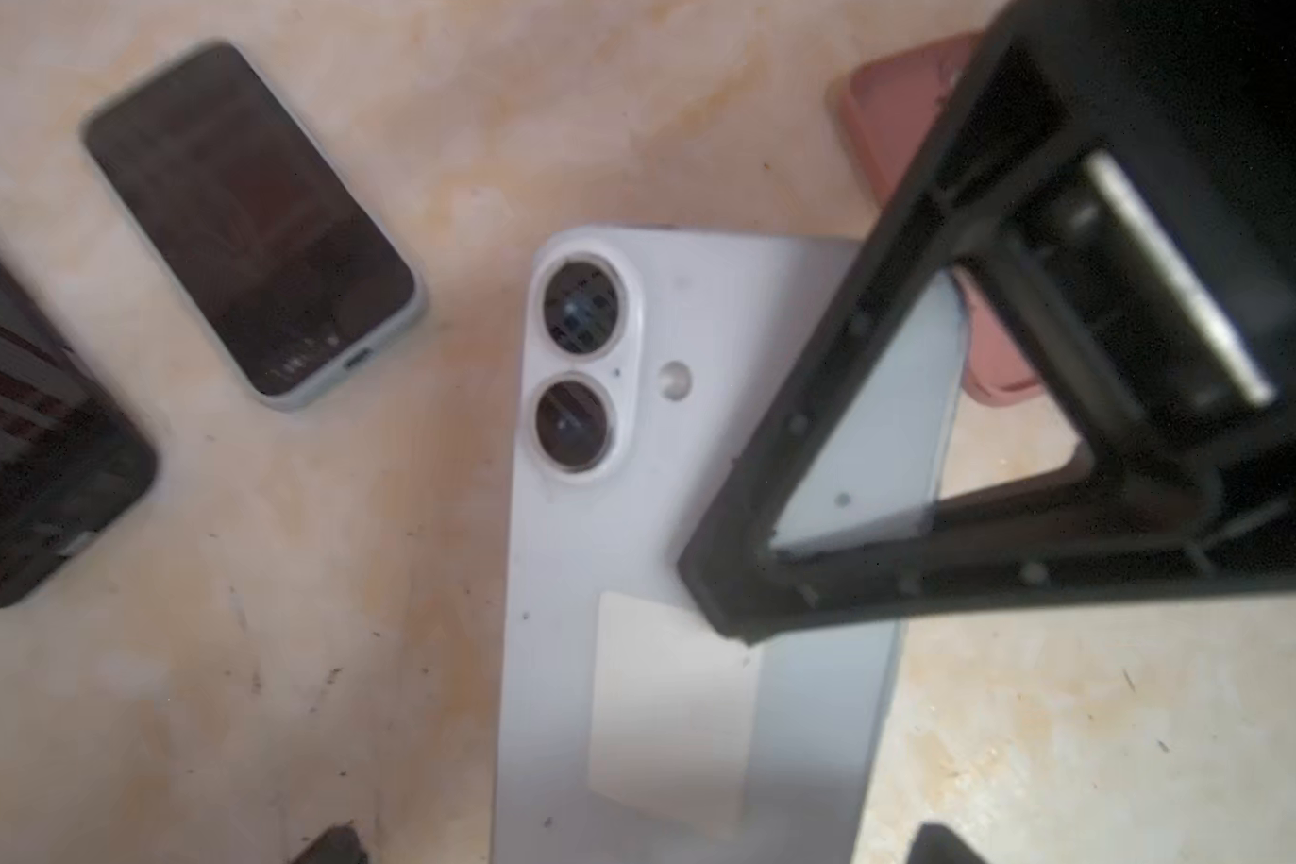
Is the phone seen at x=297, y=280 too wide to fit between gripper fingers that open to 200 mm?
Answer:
No
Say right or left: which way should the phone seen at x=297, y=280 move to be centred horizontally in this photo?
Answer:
Right
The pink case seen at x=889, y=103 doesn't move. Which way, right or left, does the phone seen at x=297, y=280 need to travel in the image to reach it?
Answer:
Right
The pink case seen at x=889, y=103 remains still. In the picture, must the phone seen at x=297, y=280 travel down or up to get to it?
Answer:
Up
